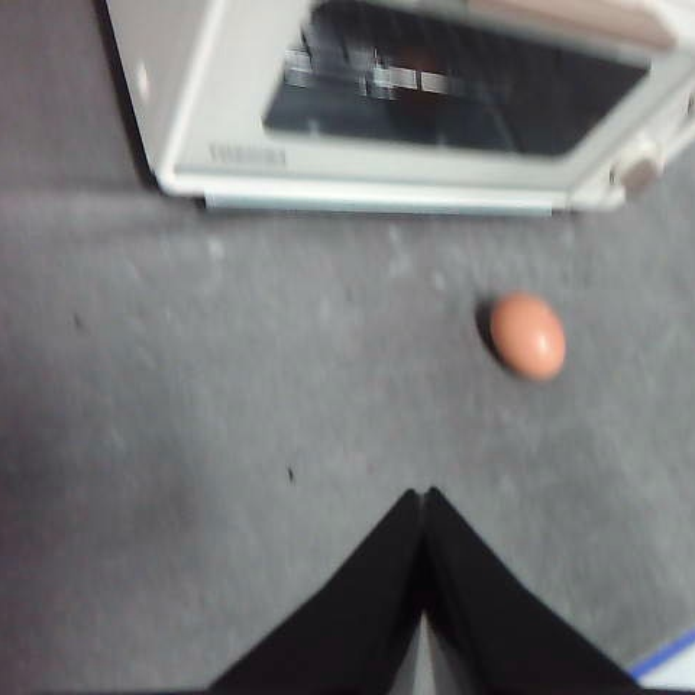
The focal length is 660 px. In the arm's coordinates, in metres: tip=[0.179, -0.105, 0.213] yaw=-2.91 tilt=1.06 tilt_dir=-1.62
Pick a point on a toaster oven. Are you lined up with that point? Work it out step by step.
Toaster oven: at (384, 131)
Spot straight below the gripper: (209, 687)
Error right in the image ~ 0.027 m
Error up in the image ~ 0.263 m
Image right, in the arm's axes = (cos(yaw), sin(yaw)) = (cos(-2.91), sin(-2.91)) = (-0.973, -0.230)
Image up, in the arm's axes = (-sin(yaw), cos(yaw)) = (0.230, -0.973)
Move = error right * image right + error up * image up = 0.027 * (-0.973, -0.230) + 0.263 * (0.230, -0.973) = (0.034, -0.262) m
Goal = tip + move = (0.179, -0.105) + (0.034, -0.262) = (0.213, -0.367) m
Length of the move = sqrt(0.034**2 + (-0.262)**2) = 0.264 m
Lined up (within 0.02 m)? 0.264 >= 0.02, so no
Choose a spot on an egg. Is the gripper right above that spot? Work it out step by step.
Egg: at (529, 336)
Spot straight below the gripper: (209, 687)
Error right in the image ~ 0.158 m
Error up in the image ~ 0.208 m
Image right, in the arm's axes = (cos(yaw), sin(yaw)) = (cos(-2.91), sin(-2.91)) = (-0.973, -0.230)
Image up, in the arm's axes = (-sin(yaw), cos(yaw)) = (0.230, -0.973)
Move = error right * image right + error up * image up = 0.158 * (-0.973, -0.230) + 0.208 * (0.230, -0.973) = (-0.106, -0.239) m
Goal = tip + move = (0.179, -0.105) + (-0.106, -0.239) = (0.073, -0.344) m
Length of the move = sqrt((-0.106)**2 + (-0.239)**2) = 0.261 m
Lined up (within 0.02 m)? 0.261 >= 0.02, so no
